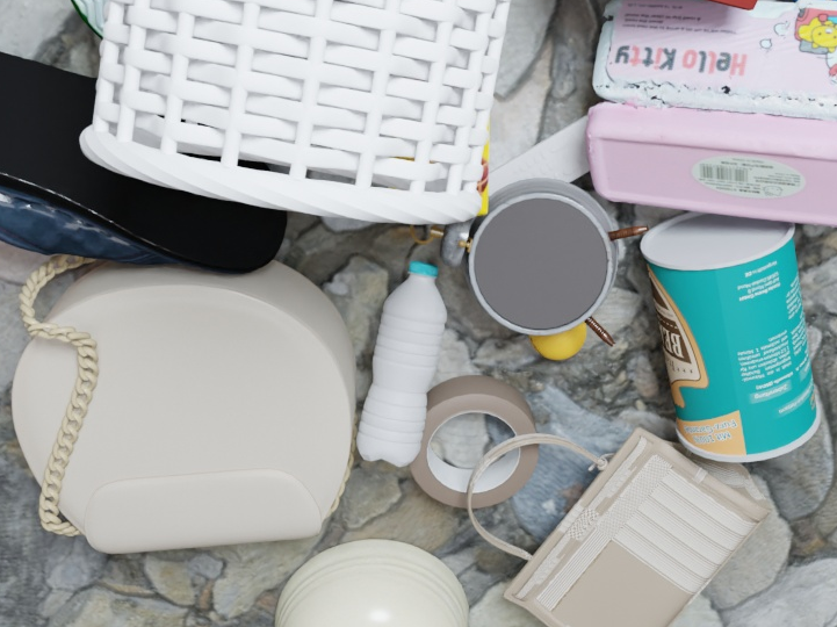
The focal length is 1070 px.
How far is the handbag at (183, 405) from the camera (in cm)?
70.0
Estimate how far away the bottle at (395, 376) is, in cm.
72.3
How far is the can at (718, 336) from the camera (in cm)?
71.8
